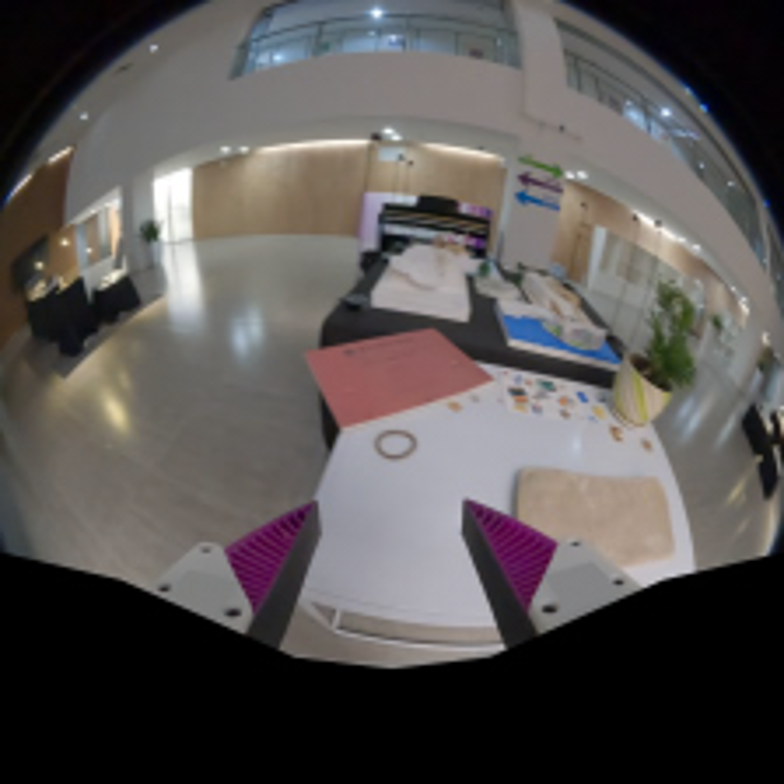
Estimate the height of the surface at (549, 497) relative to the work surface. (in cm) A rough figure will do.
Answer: 2 cm
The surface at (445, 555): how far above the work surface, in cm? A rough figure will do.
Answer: 0 cm
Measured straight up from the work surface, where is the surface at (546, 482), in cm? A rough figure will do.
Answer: 3 cm
